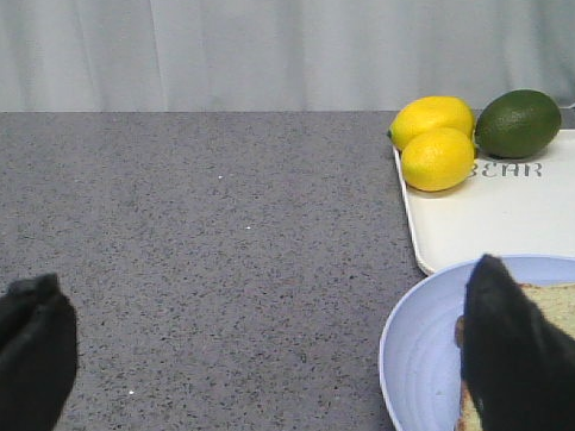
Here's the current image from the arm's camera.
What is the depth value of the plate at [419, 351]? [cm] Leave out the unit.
36.8
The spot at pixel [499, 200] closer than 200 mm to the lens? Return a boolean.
False
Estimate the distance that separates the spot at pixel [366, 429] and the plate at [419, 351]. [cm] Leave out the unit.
6.3
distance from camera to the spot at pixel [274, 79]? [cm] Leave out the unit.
72.8
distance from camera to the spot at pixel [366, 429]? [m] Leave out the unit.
0.333
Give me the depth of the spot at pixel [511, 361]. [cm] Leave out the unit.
9.0
